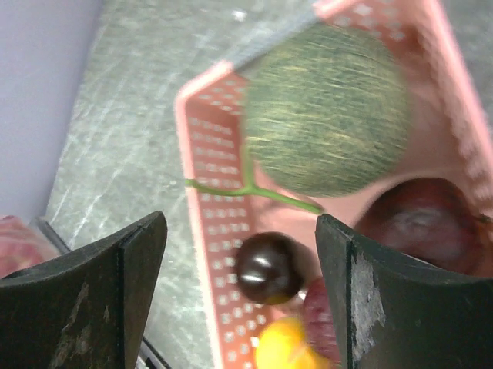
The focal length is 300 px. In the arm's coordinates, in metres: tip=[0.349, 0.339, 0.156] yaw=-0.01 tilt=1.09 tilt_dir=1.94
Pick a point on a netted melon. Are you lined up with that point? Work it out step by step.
Netted melon: pixel (327, 123)
Spot straight below the gripper: (345, 214)
Error right in the picture: about 0.028 m, ignoring height (the point only appears left of the landing spot because of the viewpoint)
Error up in the picture: about 0.051 m
Picture right, in the arm's axes = (cos(yaw), sin(yaw)) = (cos(-0.01), sin(-0.01)) = (1.000, -0.010)
Picture up, in the arm's axes = (-sin(yaw), cos(yaw)) = (0.010, 1.000)
Move = error right * picture right + error up * picture up = 0.028 * (1.000, -0.010) + 0.051 * (0.010, 1.000) = (0.029, 0.051) m
Goal = tip + move = (0.349, 0.339) + (0.029, 0.051) = (0.378, 0.390) m
Length of the move = sqrt(0.029^2 + 0.051^2) = 0.059 m
Lined up (within 0.02 m)? 0.059 >= 0.02, so no
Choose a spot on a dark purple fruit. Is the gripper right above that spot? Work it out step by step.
Dark purple fruit: pixel (271, 280)
Spot straight below the gripper: (345, 214)
Error right in the picture: about -0.042 m
Error up in the picture: about -0.053 m
Picture right, in the arm's axes = (cos(yaw), sin(yaw)) = (cos(-0.01), sin(-0.01)) = (1.000, -0.010)
Picture up, in the arm's axes = (-sin(yaw), cos(yaw)) = (0.010, 1.000)
Move = error right * picture right + error up * picture up = -0.042 * (1.000, -0.010) + (-0.053) * (0.010, 1.000) = (-0.043, -0.053) m
Goal = tip + move = (0.349, 0.339) + (-0.043, -0.053) = (0.306, 0.286) m
Length of the move = sqrt((-0.043)^2 + (-0.053)^2) = 0.068 m
Lined up (within 0.02 m)? 0.068 >= 0.02, so no
